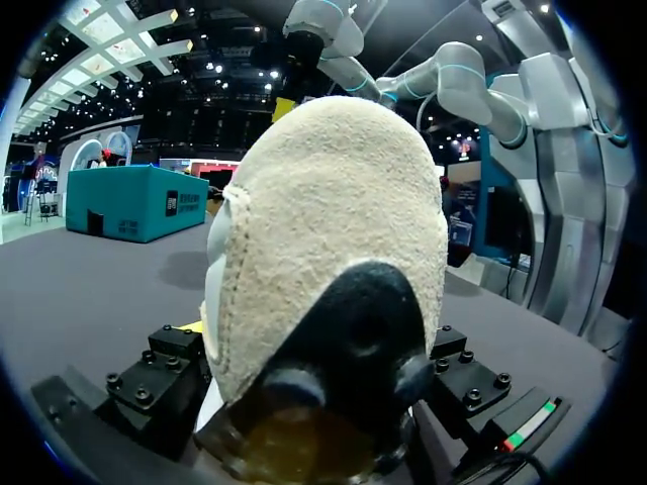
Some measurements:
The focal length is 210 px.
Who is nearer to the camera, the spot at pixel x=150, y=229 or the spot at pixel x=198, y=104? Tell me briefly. The spot at pixel x=150, y=229 is closer to the camera.
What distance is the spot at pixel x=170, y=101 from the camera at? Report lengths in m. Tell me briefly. Close to 3.85 m.
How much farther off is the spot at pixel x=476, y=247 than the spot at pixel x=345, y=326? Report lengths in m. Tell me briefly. Estimated 1.68 m.
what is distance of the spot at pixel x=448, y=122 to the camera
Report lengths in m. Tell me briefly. The depth is 4.11 m.
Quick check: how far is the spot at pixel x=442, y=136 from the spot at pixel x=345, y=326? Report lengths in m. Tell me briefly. I get 6.12 m.
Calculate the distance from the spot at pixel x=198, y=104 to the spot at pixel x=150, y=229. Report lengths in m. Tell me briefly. About 5.95 m, straight-line.
